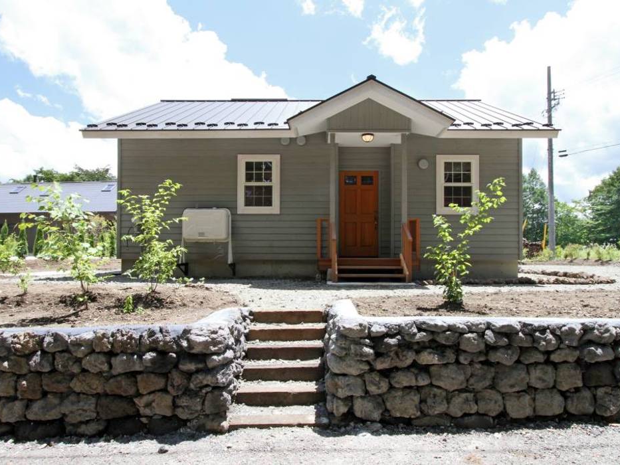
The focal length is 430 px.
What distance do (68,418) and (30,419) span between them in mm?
287

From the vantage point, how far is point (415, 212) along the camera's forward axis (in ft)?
28.1

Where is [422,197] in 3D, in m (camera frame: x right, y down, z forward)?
(2.25, -0.70, 8.56)

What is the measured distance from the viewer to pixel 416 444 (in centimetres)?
297

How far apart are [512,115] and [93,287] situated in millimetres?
8545

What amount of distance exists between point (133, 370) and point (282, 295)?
2.90m

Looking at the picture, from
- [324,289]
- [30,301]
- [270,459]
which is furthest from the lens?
[324,289]

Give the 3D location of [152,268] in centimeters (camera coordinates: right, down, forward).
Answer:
(-159, 36, 443)

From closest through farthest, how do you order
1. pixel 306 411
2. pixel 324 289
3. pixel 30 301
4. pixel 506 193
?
pixel 306 411
pixel 30 301
pixel 324 289
pixel 506 193

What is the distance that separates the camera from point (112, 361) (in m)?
3.20

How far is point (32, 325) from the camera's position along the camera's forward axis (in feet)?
12.2

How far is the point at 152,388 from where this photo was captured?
10.5 ft

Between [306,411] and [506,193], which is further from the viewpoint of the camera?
[506,193]

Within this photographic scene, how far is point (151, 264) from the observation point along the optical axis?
440cm

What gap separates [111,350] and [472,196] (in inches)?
285

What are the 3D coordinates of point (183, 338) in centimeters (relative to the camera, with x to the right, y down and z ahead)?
(-92, 77, 318)

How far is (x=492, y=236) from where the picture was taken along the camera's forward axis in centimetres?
852

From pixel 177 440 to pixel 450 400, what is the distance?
2.00 metres

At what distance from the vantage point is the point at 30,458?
116 inches

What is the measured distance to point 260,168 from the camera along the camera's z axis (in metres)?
8.75

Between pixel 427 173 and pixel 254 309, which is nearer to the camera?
pixel 254 309

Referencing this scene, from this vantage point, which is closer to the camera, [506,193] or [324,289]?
[324,289]

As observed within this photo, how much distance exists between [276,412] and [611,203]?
4804 cm
